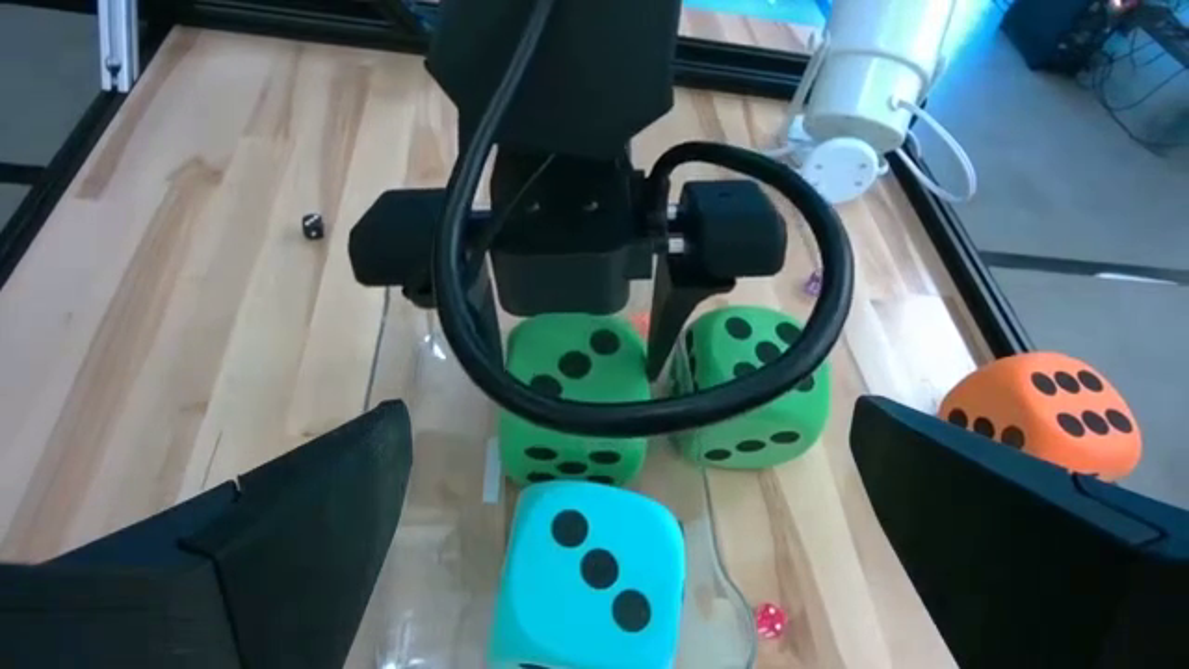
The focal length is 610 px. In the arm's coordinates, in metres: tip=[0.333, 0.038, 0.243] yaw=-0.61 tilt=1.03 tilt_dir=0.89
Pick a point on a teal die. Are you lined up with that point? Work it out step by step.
Teal die: pixel (591, 586)
Going straight down, the gripper lands at: (564, 642)
Offset right in the picture ≈ 0.011 m
Offset up in the picture ≈ 0.022 m
Picture right, in the arm's axes = (cos(yaw), sin(yaw)) = (cos(-0.61), sin(-0.61)) = (0.820, -0.573)
Picture up, in the arm's axes = (-sin(yaw), cos(yaw)) = (0.573, 0.820)
Move = offset right × picture right + offset up × picture up = 0.011 × (0.820, -0.573) + 0.022 × (0.573, 0.820) = (0.022, 0.012) m
Goal = tip + move = (0.333, 0.038) + (0.022, 0.012) = (0.355, 0.050) m
Length of the move = √(0.022² + 0.012²) = 0.025 m
Lined up (within 0.02 m)? 0.025 ≥ 0.02, so no
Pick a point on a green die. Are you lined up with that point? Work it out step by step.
Green die: pixel (576, 352)
Going straight down, the gripper lands at: (564, 642)
Offset right in the picture ≈ 0.003 m
Offset up in the picture ≈ 0.141 m
Picture right, in the arm's axes = (cos(yaw), sin(yaw)) = (cos(-0.61), sin(-0.61)) = (0.820, -0.573)
Picture up, in the arm's axes = (-sin(yaw), cos(yaw)) = (0.573, 0.820)
Move = offset right × picture right + offset up × picture up = 0.003 × (0.820, -0.573) + 0.141 × (0.573, 0.820) = (0.083, 0.114) m
Goal = tip + move = (0.333, 0.038) + (0.083, 0.114) = (0.416, 0.152) m
Length of the move = √(0.083² + 0.114²) = 0.141 m
Lined up (within 0.02 m)? 0.141 ≥ 0.02, so no
